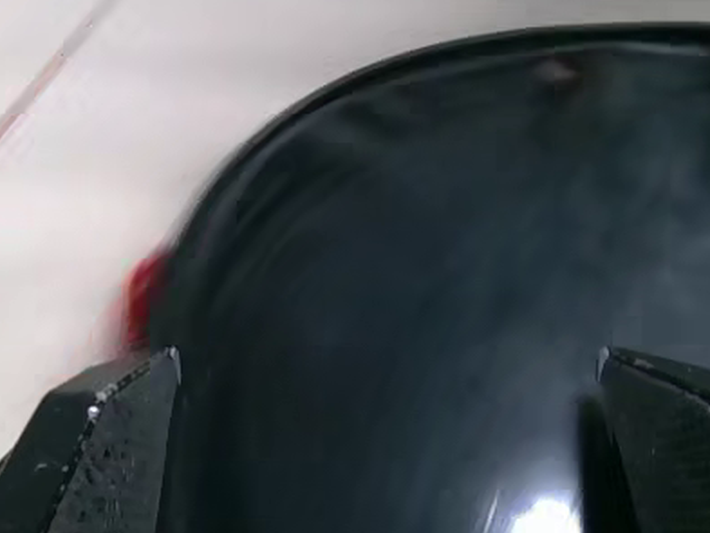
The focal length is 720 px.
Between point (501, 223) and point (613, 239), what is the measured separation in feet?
0.066

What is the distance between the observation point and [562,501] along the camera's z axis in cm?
9.7

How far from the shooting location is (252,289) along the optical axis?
4.89 inches

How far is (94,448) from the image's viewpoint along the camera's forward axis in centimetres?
6.8

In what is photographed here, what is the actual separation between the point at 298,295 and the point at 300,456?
3.1 cm

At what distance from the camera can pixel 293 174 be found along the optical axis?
0.143m

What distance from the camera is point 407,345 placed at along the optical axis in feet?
0.383

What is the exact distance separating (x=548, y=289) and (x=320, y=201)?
0.152 feet

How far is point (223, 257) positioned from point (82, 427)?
63 mm

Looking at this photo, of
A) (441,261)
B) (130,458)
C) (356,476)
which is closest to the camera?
(130,458)

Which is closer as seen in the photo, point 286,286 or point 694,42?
point 286,286

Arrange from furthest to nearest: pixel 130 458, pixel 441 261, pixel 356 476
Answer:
1. pixel 441 261
2. pixel 356 476
3. pixel 130 458

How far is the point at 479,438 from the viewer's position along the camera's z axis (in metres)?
0.105

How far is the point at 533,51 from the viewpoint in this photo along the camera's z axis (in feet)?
0.538

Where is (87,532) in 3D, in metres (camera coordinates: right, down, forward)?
(-0.026, 0.025, 0.065)

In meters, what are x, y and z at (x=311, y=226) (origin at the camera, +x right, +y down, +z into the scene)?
(-0.008, -0.007, 0.136)

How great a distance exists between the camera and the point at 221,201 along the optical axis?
137 mm

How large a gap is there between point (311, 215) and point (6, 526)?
0.289 ft

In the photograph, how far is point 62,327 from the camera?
0.444 feet

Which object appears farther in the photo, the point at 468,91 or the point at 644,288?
the point at 468,91

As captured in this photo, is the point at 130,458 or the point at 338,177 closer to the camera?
the point at 130,458

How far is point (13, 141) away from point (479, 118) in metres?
0.120

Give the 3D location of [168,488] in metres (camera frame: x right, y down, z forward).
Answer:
(-0.027, 0.032, 0.098)
